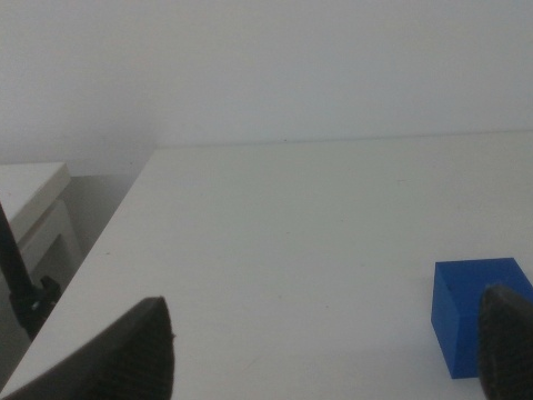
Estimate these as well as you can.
| the blue cube L/R | right |
| estimated depth of the blue cube (mm) | 306 |
